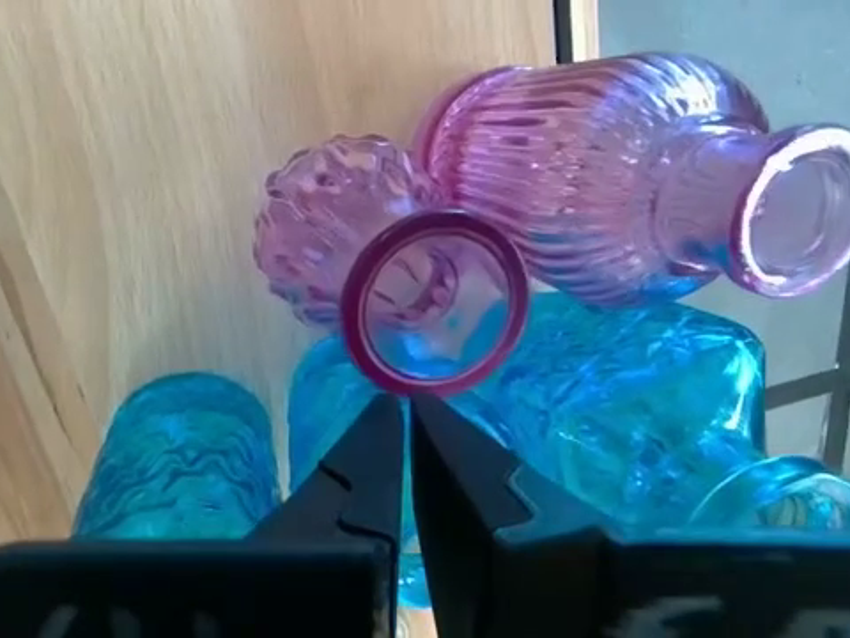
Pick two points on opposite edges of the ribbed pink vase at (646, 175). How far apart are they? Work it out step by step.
Actual size ≈ 5.7 cm
Edge pixels: (640, 56), (653, 300)
Size in pixels = √((653 − 640)² + (300 − 56)²) = 244 px
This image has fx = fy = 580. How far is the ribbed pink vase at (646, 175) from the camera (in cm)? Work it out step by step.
Depth = focal length × actual size ÷ size in pixels = 580 × 5.7 ÷ 244 = 13.5 cm
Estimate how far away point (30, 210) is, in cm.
18.9
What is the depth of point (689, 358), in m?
0.15
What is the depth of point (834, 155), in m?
0.10
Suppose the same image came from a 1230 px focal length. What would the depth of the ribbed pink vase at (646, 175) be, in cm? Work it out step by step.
Depth = focal length × actual size ÷ size in pixels = 1230 × 5.7 ÷ 244 = 28.7 cm
